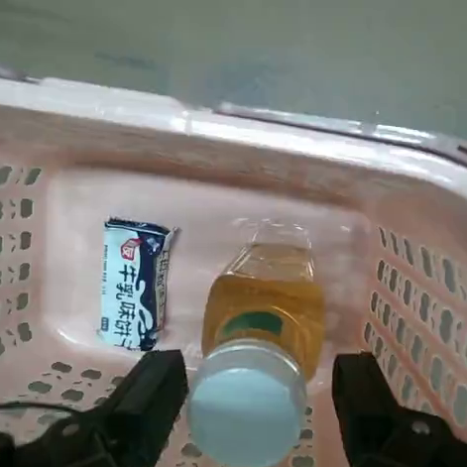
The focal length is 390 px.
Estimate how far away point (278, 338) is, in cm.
14.5
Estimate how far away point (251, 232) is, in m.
0.27
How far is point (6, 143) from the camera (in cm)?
20.7
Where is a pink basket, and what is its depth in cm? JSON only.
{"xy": [363, 139], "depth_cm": 10.3}
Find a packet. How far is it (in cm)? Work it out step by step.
Location: (135, 283)
Edge pixels: (123, 347), (140, 222)
Span in the image = sqrt((140 - 123)^2 + (347 - 222)^2) = 126 px
Real span ≈ 8.8 cm
Distance from the camera = focal length * real span / span in the image = 390 * 8.8 / 126 = 27.2 cm
